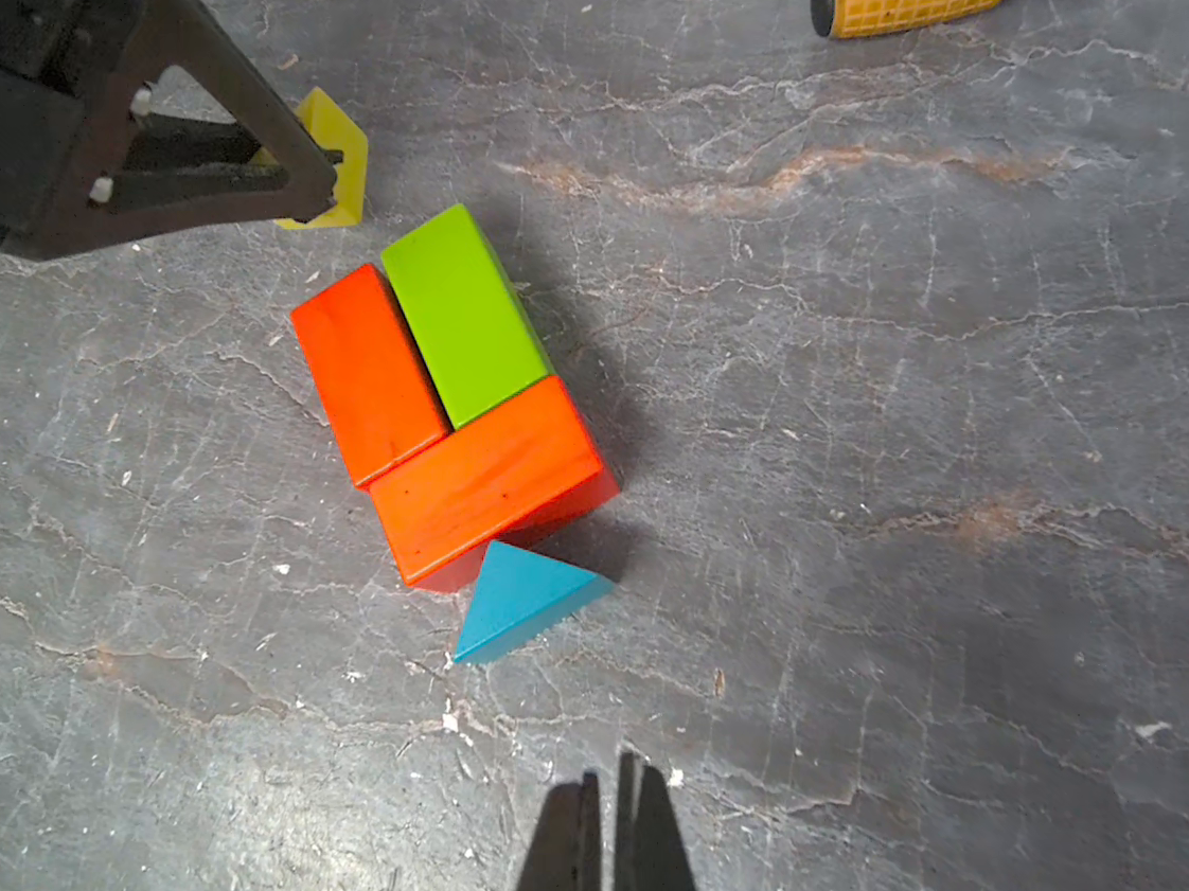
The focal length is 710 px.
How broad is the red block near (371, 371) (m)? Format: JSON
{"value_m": 0.03}
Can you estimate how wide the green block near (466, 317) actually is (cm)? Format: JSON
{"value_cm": 3}
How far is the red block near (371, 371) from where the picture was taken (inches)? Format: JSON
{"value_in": 8}
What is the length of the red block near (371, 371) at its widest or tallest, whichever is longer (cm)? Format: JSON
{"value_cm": 6}
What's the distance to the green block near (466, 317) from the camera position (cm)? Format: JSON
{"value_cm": 20}
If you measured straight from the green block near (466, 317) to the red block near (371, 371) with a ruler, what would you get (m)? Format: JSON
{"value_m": 0.03}
